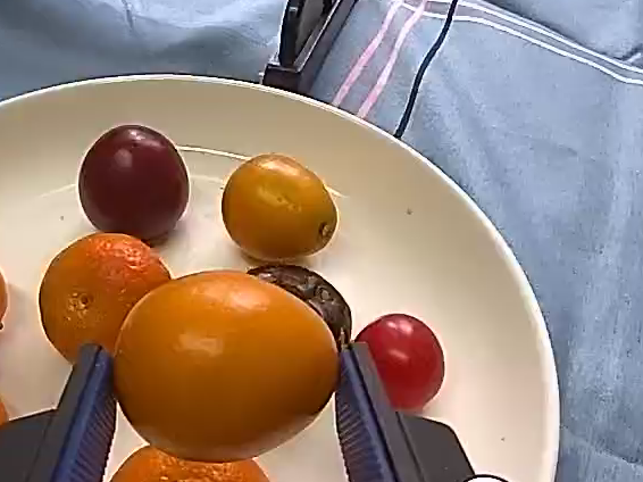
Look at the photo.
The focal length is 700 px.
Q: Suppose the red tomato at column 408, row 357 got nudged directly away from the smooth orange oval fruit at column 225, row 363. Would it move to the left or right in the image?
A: right
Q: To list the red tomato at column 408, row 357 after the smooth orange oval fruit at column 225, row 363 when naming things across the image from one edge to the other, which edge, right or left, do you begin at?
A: left
